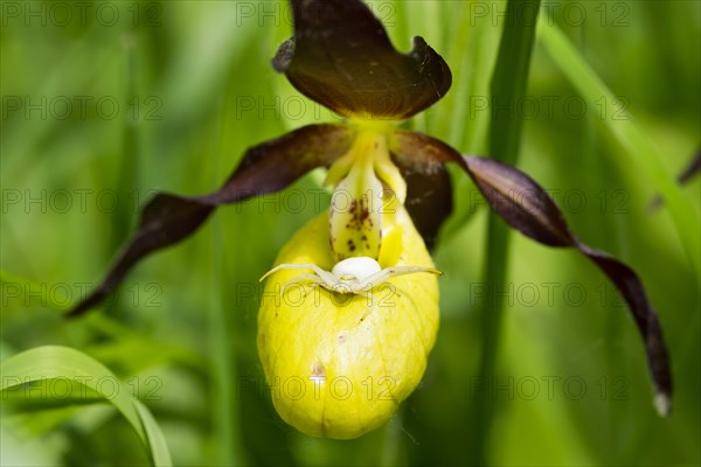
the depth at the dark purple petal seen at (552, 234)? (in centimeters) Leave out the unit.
18.5

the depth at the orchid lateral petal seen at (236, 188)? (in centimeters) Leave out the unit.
19.2

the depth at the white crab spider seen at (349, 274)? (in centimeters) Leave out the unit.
17.5

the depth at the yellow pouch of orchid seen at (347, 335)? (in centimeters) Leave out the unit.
16.5

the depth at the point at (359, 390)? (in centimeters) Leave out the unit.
16.2

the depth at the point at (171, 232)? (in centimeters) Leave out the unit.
19.6

